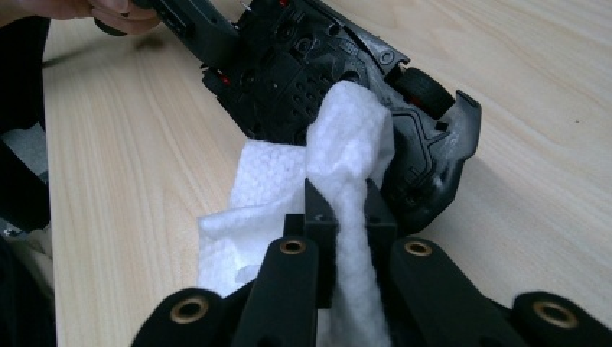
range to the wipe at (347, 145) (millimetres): 88
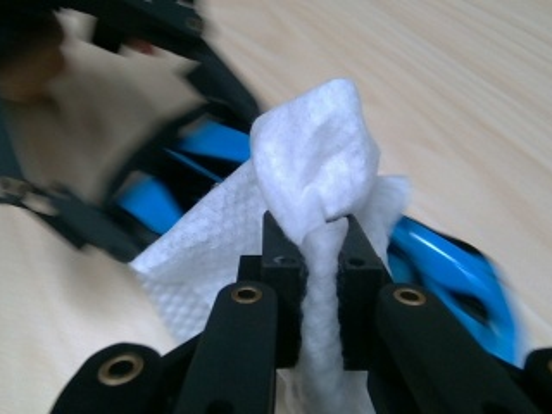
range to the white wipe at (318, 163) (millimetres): 95
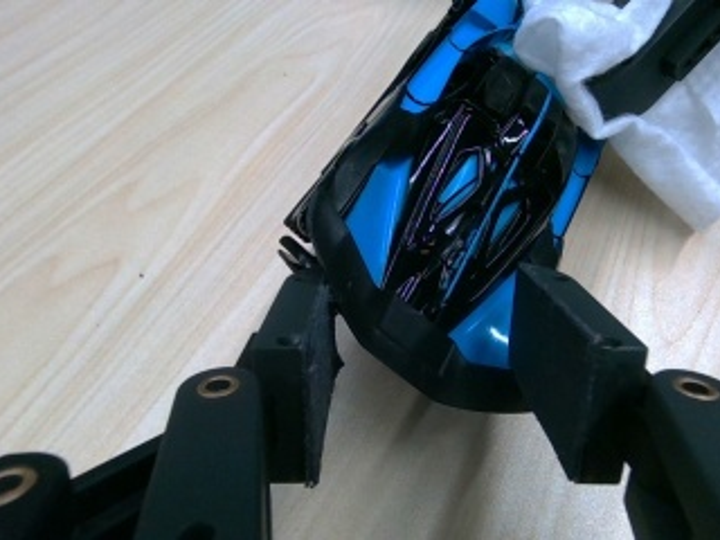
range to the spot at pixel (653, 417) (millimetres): 62
